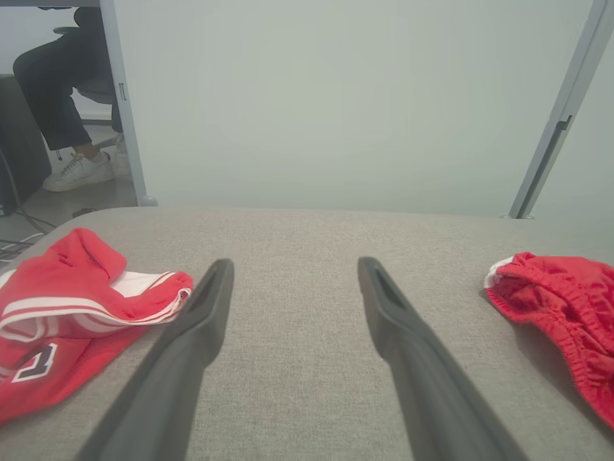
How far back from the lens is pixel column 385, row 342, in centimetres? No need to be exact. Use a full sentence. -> The depth of pixel column 385, row 342 is 8cm.
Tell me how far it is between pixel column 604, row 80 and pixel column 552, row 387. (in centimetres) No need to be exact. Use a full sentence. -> Measured point to point, pixel column 604, row 80 and pixel column 552, row 387 are 82cm apart.
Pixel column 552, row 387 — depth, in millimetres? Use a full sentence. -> The camera is separated from pixel column 552, row 387 by 233mm.
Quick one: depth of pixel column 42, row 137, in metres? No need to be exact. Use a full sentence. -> The range from the camera to pixel column 42, row 137 is 1.39m.
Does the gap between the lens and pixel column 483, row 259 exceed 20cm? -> yes
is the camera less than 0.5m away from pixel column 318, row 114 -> no
